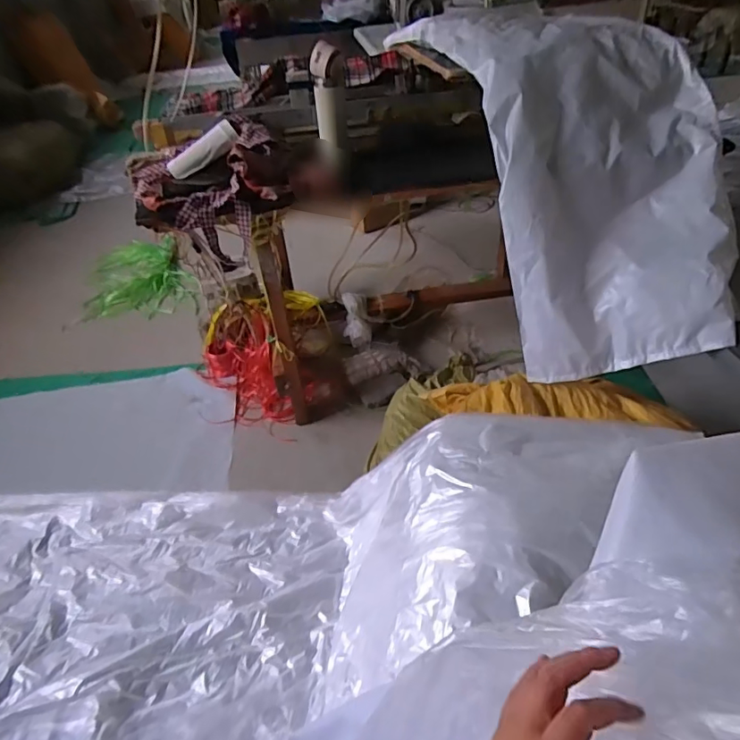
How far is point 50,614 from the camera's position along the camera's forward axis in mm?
1196

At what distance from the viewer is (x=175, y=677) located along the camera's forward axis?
1.075 meters

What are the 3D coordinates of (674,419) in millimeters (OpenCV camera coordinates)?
(711, 116, 1208)

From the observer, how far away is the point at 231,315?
5.443 feet

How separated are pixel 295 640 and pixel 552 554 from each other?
0.610 metres

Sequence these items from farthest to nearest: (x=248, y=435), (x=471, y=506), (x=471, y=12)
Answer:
(x=248, y=435), (x=471, y=12), (x=471, y=506)

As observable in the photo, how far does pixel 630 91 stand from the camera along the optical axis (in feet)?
3.811

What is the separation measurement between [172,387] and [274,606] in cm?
94.7

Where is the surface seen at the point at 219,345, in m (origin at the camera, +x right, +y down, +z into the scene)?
(-0.519, -0.085, 1.781)

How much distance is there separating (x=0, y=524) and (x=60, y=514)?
5.83 inches

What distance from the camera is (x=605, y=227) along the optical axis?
1.165 meters

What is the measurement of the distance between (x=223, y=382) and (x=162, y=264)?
43.84 inches

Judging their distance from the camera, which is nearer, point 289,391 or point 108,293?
point 289,391

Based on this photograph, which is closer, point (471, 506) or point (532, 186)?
point (471, 506)

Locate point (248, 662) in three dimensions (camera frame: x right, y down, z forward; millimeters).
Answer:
(-257, 617, 1089)

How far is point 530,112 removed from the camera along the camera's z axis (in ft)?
3.584

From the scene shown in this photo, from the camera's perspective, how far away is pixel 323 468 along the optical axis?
1524 mm

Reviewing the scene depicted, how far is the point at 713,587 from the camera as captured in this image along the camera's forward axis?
1.272ft

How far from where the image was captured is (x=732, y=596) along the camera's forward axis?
0.380m

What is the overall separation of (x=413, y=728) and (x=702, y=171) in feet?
3.970

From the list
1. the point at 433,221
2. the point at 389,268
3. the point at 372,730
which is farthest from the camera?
the point at 433,221

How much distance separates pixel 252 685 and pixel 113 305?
1781mm
